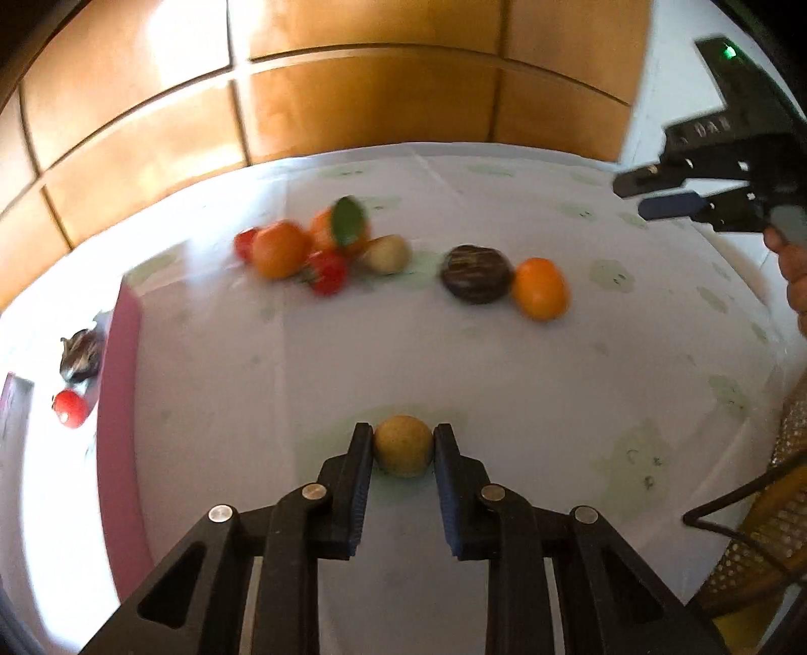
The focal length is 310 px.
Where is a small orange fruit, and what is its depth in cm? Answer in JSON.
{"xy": [539, 289], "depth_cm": 16.3}
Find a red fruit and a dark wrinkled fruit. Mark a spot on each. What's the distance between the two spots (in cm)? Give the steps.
Red fruit: at (326, 267), depth ≈ 17.0 cm
Dark wrinkled fruit: at (474, 273), depth ≈ 17.1 cm
Gap in the image plane ≈ 8.5 cm
Depth gap = 17.1 - 17.0 = 0.1 cm
Distance = √(gap in the image plane² + depth gap²) = √(8.5² + 0.1²) = 8.5 cm
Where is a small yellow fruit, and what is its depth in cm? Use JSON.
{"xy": [402, 440], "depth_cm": 10.6}
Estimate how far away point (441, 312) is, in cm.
17.9
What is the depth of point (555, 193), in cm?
31.2
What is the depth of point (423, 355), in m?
0.159
